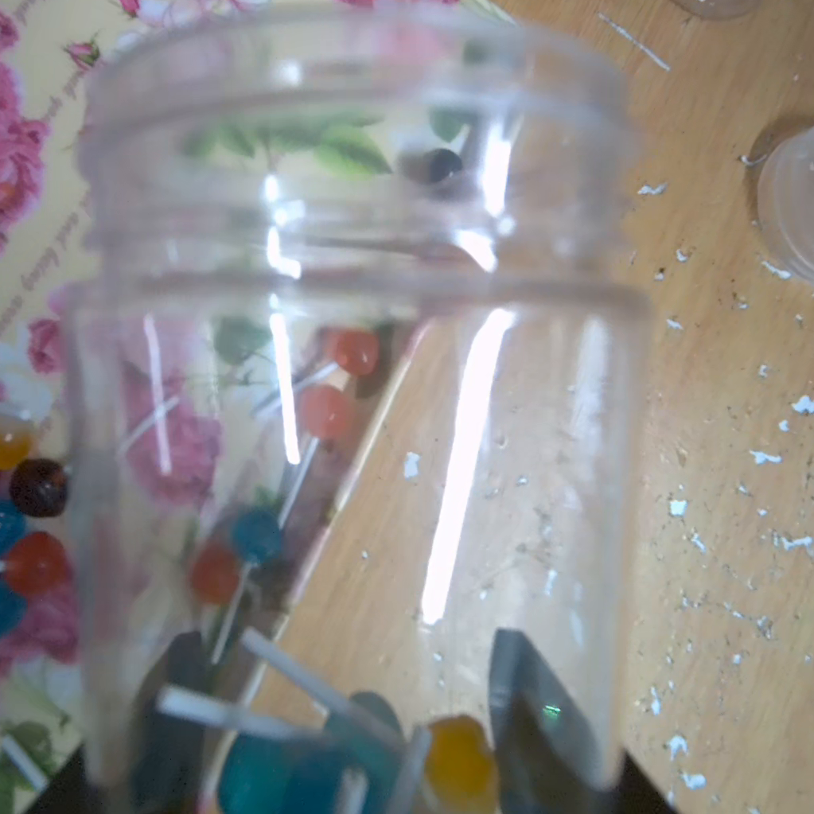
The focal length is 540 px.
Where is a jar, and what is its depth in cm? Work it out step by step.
Pixel: (355, 334)
Opposite edges: (72, 421), (640, 415)
Size in pixels = √((640 - 72)² + (421 - 415)²) = 568 px
Physical size ≈ 17.7 cm
Depth = focal length × physical size / size in pixels = 540 × 17.7 / 568 = 16.8 cm
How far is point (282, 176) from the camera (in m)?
0.16
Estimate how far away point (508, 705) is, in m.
0.07
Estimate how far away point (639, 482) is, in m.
0.18
